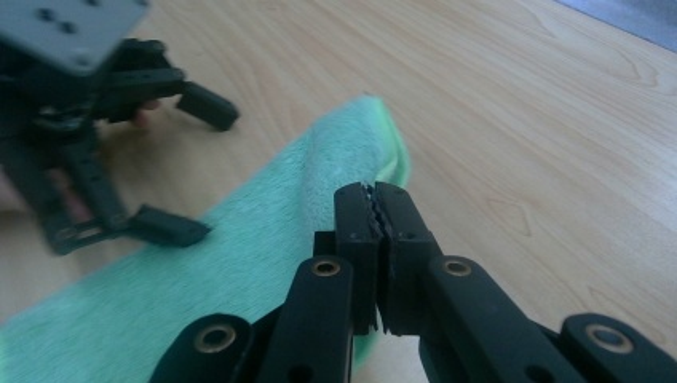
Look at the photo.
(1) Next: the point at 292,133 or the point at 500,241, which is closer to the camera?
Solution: point at 500,241
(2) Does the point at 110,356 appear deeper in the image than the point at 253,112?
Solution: No.
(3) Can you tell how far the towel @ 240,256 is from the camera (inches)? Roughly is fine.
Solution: 8
